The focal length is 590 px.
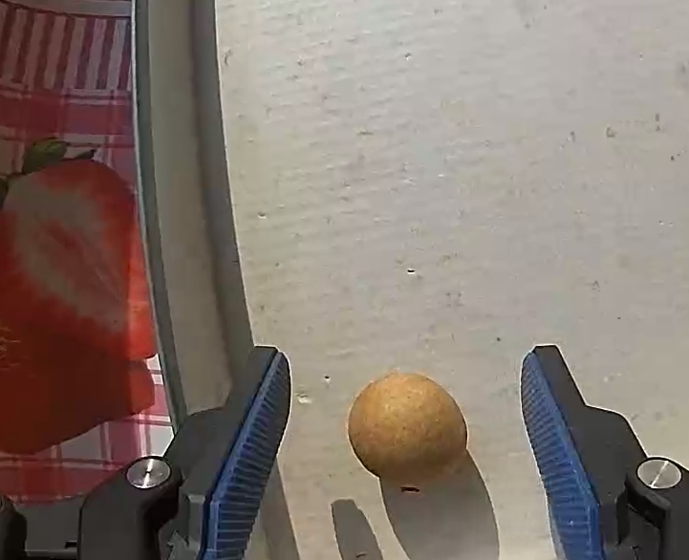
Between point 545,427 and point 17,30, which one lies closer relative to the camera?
point 545,427

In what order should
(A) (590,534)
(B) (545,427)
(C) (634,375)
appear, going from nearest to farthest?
(A) (590,534) < (B) (545,427) < (C) (634,375)

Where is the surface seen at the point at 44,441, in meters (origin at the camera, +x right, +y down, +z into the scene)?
(-0.084, 0.046, 0.146)

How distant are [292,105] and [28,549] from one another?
0.391 feet

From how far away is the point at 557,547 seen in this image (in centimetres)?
13.7

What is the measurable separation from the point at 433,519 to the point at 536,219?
8.0 centimetres

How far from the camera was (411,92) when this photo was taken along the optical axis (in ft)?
0.47

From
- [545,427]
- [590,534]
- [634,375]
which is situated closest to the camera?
[590,534]

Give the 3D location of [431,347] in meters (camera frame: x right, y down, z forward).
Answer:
(0.021, 0.017, 0.142)

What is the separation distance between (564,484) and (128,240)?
0.12 metres

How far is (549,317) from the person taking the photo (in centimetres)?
13.8

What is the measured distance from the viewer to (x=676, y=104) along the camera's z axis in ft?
0.44

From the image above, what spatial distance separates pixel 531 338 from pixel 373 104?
7.1cm

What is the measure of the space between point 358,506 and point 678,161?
0.12 m

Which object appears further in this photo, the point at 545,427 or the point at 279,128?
the point at 279,128

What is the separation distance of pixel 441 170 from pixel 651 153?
5.5 centimetres

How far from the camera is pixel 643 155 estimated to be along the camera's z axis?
5.29 inches

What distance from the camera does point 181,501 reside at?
8.1 cm

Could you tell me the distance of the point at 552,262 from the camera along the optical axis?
0.453ft

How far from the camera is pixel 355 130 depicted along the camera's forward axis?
0.477 ft

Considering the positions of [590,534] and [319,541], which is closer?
[590,534]

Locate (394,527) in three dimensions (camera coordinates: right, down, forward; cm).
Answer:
(1.1, 6.4, 14.3)

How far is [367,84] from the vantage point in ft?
0.48
